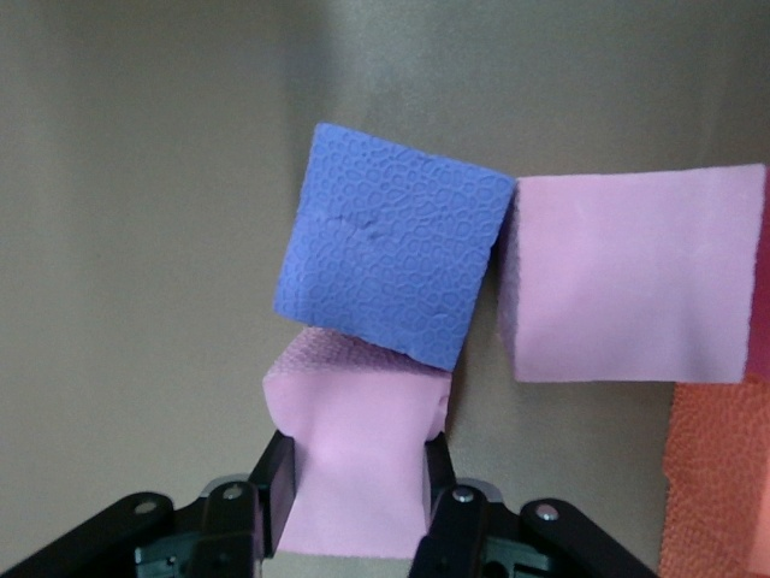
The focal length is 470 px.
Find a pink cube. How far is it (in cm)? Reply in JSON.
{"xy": [356, 463], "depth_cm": 14.2}
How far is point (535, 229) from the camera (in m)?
0.13
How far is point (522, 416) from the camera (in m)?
0.20
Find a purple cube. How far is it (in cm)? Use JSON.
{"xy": [391, 248], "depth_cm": 13.6}
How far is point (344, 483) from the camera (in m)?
0.14
